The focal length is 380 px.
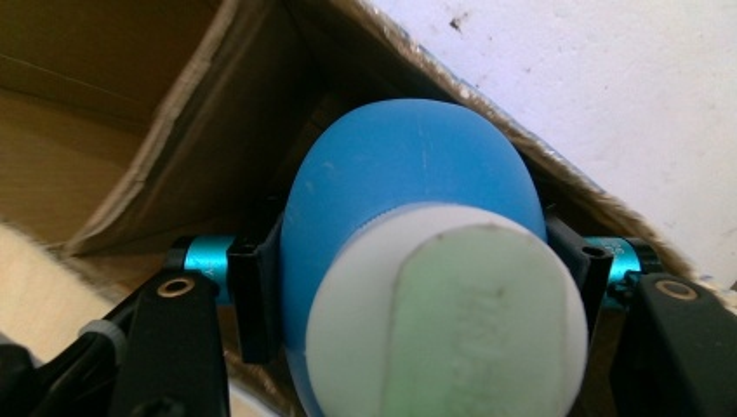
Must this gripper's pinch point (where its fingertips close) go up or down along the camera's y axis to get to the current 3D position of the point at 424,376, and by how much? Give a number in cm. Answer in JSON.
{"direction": "down", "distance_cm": 2.4}

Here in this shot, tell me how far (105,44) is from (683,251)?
37.2cm

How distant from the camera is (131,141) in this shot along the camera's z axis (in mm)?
211

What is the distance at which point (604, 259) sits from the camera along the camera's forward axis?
82 mm

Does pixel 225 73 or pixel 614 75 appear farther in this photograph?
pixel 614 75

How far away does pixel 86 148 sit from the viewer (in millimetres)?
164

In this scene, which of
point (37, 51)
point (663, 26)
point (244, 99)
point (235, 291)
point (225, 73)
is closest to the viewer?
point (235, 291)

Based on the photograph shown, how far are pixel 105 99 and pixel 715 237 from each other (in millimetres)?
394

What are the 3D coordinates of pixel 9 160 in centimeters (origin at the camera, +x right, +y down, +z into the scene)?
(-11.7, -1.6, 12.2)

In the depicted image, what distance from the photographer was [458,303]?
5.9 cm

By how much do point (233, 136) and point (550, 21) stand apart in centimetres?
21.9

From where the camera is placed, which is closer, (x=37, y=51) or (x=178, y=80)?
(x=37, y=51)

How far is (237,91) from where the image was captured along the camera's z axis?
127mm

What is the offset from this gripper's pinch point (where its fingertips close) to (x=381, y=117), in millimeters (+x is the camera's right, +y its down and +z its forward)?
(-7, -24, -20)

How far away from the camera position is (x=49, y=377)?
61 millimetres

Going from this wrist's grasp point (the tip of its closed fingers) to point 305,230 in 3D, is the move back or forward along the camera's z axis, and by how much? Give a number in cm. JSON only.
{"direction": "back", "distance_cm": 2.8}

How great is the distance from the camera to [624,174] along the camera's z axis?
25.2cm

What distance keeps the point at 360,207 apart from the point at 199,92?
6.3 centimetres

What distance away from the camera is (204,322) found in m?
0.064

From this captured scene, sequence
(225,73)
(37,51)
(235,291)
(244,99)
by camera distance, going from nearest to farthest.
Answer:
1. (235,291)
2. (225,73)
3. (244,99)
4. (37,51)

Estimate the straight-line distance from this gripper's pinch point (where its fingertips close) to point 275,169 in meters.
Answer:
0.154

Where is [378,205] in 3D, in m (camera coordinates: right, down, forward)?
(0.002, -0.001, 0.076)

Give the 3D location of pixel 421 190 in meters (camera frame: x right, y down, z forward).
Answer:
(0.011, -0.004, 0.076)

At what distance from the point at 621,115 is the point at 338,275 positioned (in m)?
0.265

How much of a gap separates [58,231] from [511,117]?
24.4 centimetres

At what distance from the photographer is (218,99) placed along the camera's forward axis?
0.118 meters
